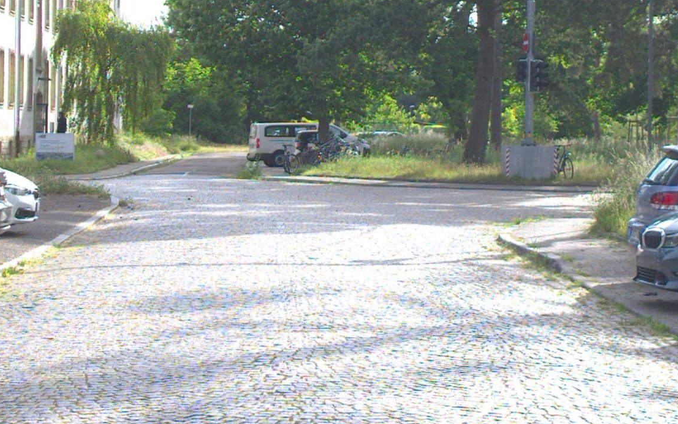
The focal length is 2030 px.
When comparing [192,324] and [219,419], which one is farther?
[192,324]

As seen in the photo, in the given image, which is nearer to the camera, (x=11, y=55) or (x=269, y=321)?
(x=269, y=321)

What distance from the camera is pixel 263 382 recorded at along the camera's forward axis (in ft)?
40.4

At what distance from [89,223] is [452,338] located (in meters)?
18.2

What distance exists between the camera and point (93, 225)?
32.7 meters

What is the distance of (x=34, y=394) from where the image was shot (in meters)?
11.8

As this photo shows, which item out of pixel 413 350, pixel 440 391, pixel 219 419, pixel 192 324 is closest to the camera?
pixel 219 419

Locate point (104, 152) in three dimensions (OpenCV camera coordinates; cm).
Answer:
(-878, -219, 7592)

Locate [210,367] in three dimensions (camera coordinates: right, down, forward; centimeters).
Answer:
(-82, 99, 1300)

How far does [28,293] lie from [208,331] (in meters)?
4.49

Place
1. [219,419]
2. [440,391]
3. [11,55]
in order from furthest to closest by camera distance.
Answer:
[11,55]
[440,391]
[219,419]

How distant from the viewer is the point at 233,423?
1060cm

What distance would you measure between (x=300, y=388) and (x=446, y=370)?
148cm

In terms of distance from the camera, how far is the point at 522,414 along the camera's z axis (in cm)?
1129

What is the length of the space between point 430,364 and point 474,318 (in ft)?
11.9

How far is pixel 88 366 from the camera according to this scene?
13.1 m

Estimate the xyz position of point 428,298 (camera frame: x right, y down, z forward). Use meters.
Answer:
(0.84, 0.80, 19.05)

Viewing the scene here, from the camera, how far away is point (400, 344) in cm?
1476

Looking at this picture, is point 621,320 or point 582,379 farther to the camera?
point 621,320

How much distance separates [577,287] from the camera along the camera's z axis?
21830mm

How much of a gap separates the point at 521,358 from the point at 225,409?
367 cm

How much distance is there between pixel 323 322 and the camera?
16318 mm

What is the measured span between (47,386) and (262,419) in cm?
191
